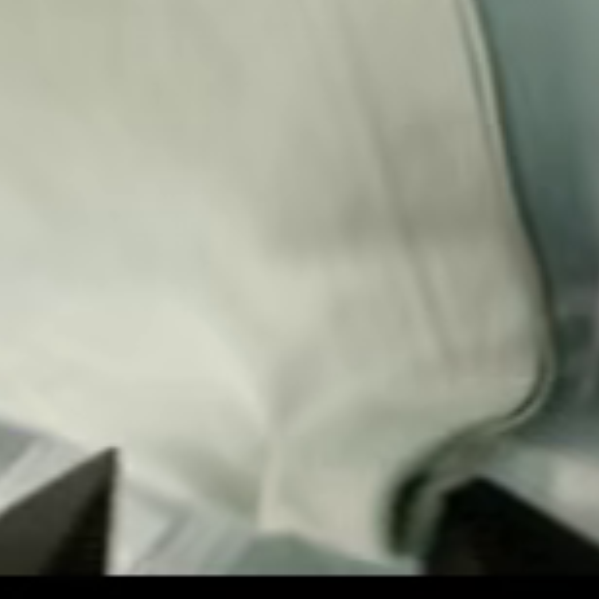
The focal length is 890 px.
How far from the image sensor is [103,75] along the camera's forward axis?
162mm

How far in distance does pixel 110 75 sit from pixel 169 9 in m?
0.024

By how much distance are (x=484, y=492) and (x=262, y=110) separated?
0.081 metres

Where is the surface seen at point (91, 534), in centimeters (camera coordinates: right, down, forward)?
(-4.0, 4.6, 17.2)

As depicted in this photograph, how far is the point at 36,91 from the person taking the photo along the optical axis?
0.175 m

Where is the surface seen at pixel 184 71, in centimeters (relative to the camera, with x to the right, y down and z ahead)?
(-1.9, -3.9, 15.1)

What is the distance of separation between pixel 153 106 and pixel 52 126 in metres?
0.031

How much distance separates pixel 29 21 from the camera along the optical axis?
161mm

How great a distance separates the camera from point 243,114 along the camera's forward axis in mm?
150

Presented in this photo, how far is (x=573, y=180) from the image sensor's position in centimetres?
12.6

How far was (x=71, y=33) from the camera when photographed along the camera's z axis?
0.518 ft

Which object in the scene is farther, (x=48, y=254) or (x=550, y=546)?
(x=48, y=254)

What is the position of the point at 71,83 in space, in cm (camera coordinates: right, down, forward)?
(-4.3, -4.1, 16.8)

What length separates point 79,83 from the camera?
0.167 meters

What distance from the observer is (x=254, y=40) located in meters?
0.138

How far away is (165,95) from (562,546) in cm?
10.1

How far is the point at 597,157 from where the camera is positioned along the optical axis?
12.2 centimetres

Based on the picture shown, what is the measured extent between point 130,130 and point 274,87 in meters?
0.039

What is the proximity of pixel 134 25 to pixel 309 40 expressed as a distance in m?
0.034
